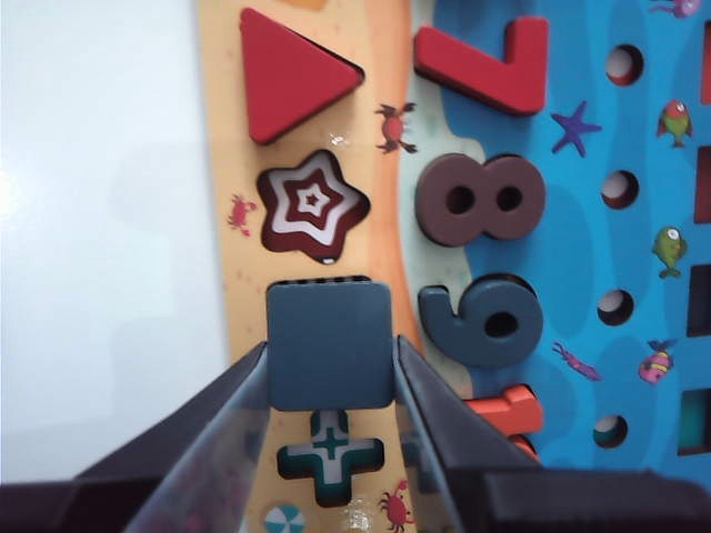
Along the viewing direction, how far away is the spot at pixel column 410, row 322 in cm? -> About 16 centimeters from the camera.
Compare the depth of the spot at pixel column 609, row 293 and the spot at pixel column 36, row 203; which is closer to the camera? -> Going with the spot at pixel column 36, row 203.
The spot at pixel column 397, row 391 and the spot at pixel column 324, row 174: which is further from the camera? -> Probably the spot at pixel column 324, row 174.
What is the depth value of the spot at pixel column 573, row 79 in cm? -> Approximately 15 centimeters.
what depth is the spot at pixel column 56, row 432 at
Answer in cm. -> Roughly 15 centimeters from the viewpoint.
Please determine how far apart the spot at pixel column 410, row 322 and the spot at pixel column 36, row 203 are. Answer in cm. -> Just about 11 centimeters.
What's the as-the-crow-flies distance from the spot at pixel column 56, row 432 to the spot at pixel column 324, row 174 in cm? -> I get 11 centimeters.
